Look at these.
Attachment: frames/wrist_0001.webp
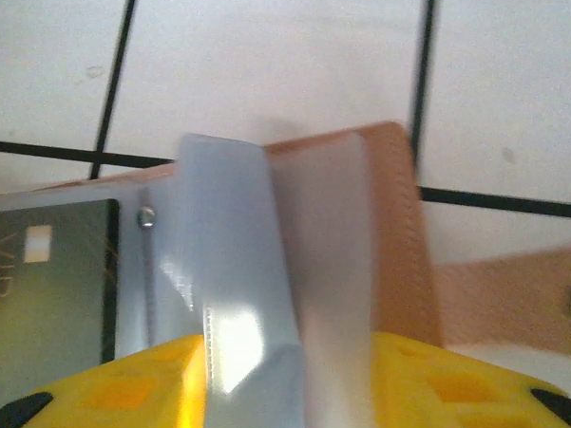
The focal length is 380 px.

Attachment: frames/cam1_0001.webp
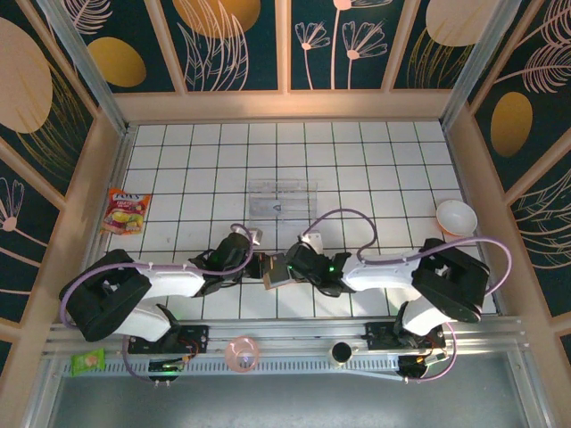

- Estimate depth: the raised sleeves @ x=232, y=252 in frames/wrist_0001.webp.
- Somewhere near 3.9 inches.
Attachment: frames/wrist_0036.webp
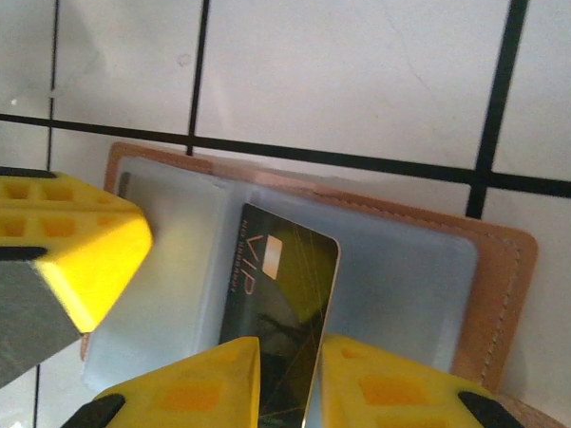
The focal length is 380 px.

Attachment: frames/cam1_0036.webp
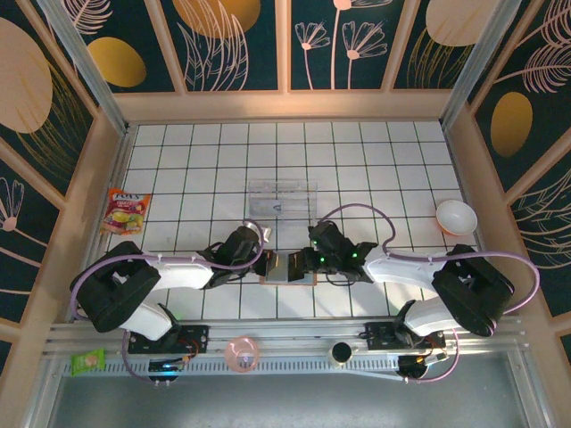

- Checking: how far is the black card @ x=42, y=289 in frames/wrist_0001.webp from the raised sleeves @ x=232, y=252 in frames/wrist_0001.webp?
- Somewhere around 2.3 inches.
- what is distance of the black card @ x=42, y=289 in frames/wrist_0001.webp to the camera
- The depth is 4.2 inches.
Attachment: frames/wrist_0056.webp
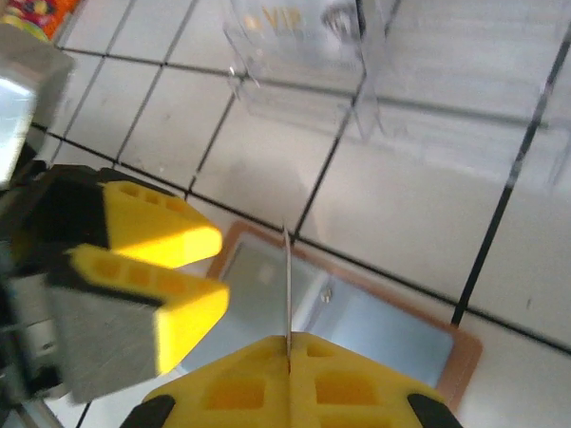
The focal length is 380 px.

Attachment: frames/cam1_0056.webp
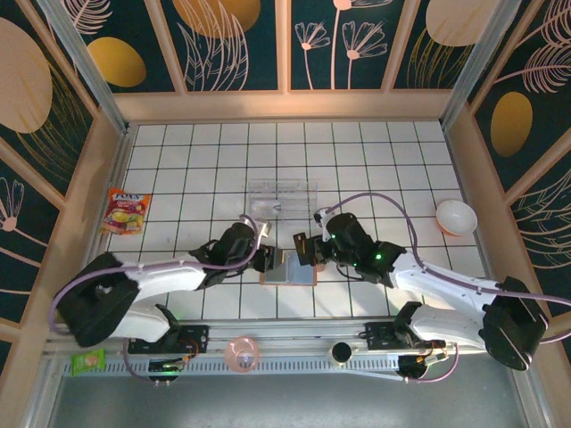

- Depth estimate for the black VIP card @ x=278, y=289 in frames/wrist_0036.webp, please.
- Its depth is about 4.2 inches.
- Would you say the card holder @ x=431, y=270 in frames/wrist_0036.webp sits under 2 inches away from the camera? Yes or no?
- no
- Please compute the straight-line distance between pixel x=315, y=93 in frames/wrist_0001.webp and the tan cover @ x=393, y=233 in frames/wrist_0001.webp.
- About 1.9 inches.
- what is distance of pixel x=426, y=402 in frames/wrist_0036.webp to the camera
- Approximately 2.4 inches.
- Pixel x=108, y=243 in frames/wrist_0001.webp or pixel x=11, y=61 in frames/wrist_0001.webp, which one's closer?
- Pixel x=108, y=243 in frames/wrist_0001.webp is closer to the camera.
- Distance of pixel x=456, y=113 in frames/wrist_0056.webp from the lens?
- Close to 8.2 inches.
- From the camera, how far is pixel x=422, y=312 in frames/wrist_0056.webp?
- Its depth is about 7.4 inches.
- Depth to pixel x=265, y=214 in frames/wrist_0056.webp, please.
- 9.7 inches or so.
